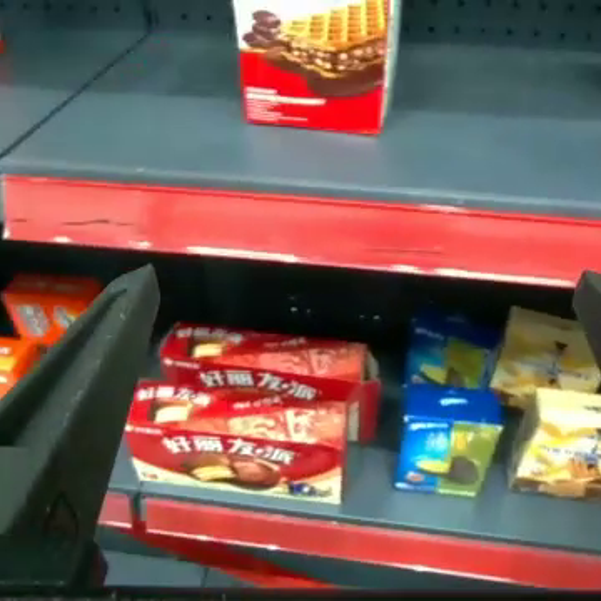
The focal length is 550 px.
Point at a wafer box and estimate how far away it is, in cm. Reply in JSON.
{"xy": [314, 64], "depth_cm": 36.0}
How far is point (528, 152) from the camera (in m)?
0.373
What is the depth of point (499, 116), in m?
0.421
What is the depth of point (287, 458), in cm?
59.9
